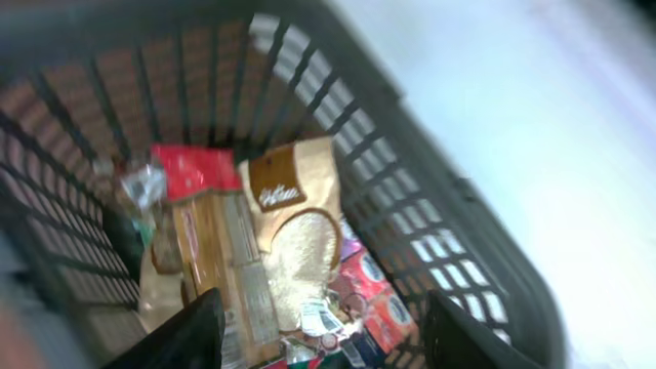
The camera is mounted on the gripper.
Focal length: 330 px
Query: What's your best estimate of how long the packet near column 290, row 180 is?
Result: 16 cm
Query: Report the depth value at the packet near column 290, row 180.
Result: 35 cm
